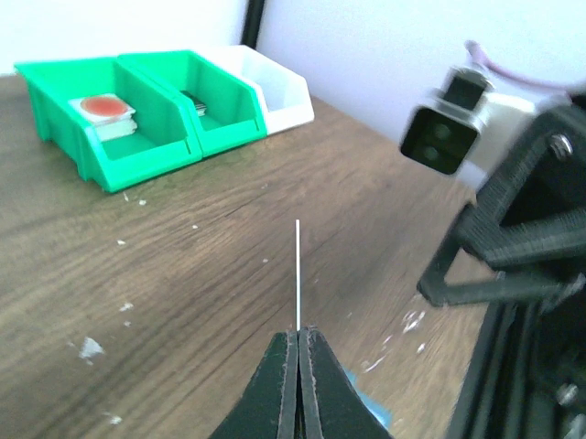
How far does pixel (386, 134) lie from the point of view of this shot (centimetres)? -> 75.5 cm
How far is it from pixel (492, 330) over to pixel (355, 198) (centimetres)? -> 23.9 cm
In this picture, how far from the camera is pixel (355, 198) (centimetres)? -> 51.9 cm
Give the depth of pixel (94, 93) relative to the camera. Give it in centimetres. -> 46.5 cm
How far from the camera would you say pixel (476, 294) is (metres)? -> 0.178 m
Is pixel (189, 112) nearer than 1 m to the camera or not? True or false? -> True
